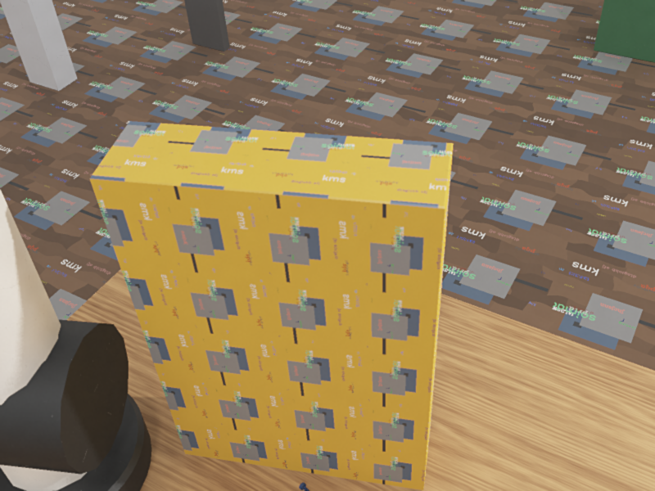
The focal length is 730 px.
* **the box at x=286, y=290 depth value:** 43 cm
* **nearer the camera, pixel x=304, y=466 or pixel x=58, y=413:** Pixel x=58, y=413
* **pixel x=625, y=55 camera depth:** 259 cm
* **viewer distance to pixel x=205, y=375:** 50 cm
* **lens-to-pixel x=256, y=440 distance:** 55 cm
* **line length the box at x=286, y=290 to pixel x=58, y=413:** 17 cm
* **pixel x=127, y=168 depth value:** 40 cm
